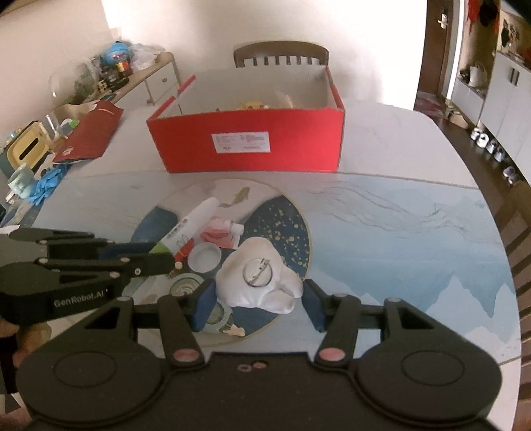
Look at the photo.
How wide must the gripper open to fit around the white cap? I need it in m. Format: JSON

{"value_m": 0.039}

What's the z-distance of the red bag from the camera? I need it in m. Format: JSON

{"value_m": 0.496}

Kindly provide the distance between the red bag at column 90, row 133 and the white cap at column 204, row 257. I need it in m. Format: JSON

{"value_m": 0.524}

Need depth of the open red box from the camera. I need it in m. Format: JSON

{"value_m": 0.323}

